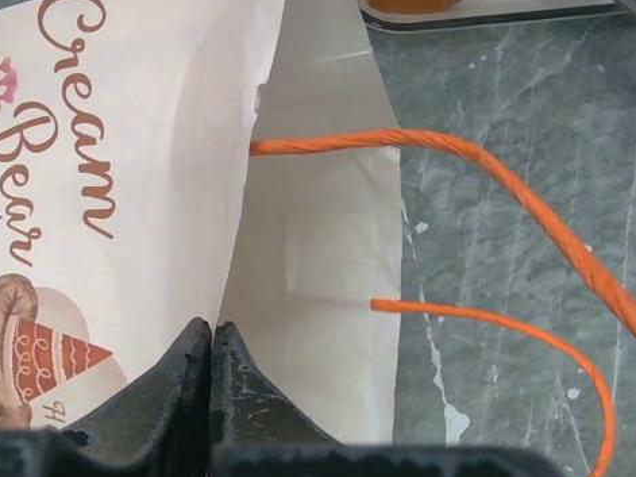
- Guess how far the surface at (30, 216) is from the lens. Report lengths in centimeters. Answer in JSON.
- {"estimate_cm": 19.0}
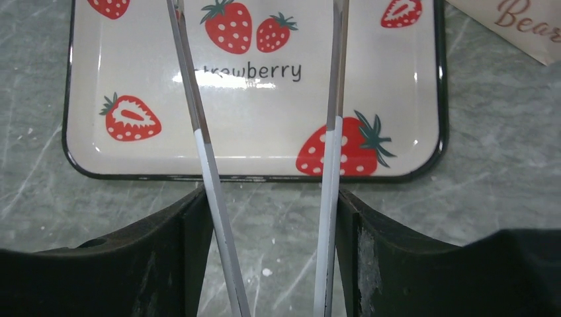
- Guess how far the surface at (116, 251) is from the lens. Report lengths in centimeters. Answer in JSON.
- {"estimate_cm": 6.6}
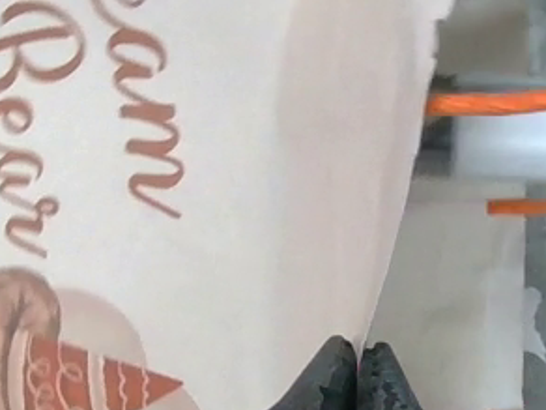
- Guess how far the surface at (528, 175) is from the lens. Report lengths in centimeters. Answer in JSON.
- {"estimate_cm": 18.7}
